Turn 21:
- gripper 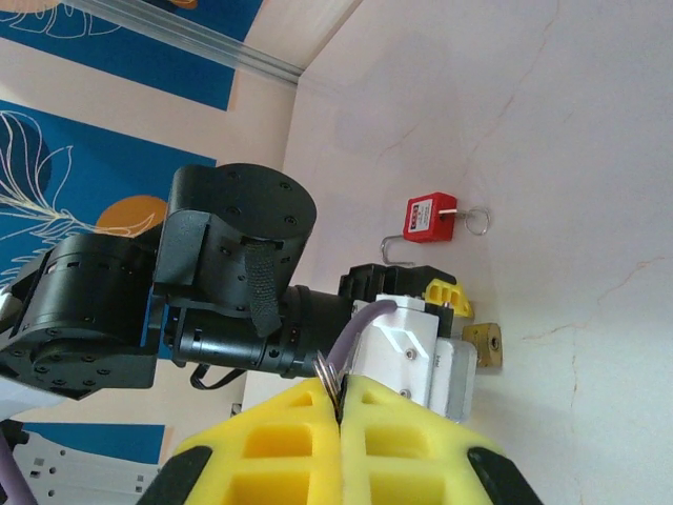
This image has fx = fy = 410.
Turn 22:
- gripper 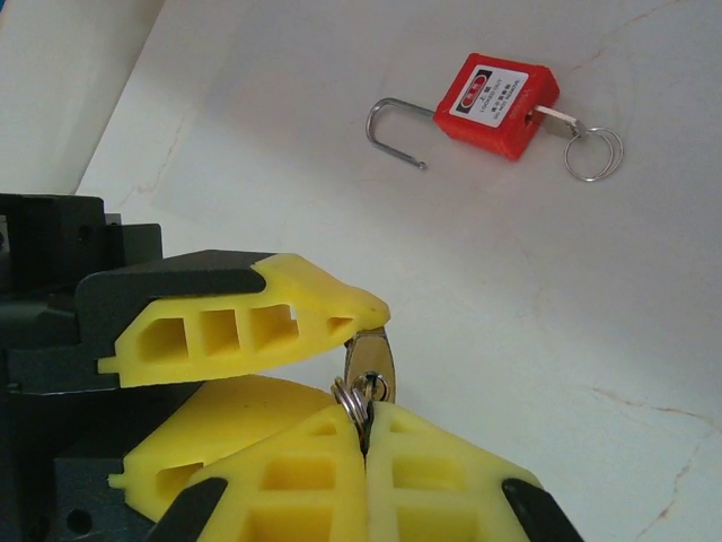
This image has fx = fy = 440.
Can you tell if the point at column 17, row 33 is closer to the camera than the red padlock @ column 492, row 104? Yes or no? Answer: No
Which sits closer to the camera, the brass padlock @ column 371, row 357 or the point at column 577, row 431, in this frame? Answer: The brass padlock @ column 371, row 357
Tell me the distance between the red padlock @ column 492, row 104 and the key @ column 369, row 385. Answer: Approx. 6 inches
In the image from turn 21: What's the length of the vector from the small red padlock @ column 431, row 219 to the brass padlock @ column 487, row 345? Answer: Approx. 4 inches
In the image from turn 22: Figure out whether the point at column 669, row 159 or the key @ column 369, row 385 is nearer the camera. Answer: The key @ column 369, row 385
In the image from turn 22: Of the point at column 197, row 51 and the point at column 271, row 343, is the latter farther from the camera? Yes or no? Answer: No
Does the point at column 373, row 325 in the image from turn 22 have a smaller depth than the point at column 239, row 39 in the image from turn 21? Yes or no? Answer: Yes
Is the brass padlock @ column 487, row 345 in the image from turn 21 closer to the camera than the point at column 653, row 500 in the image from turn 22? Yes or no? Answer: No
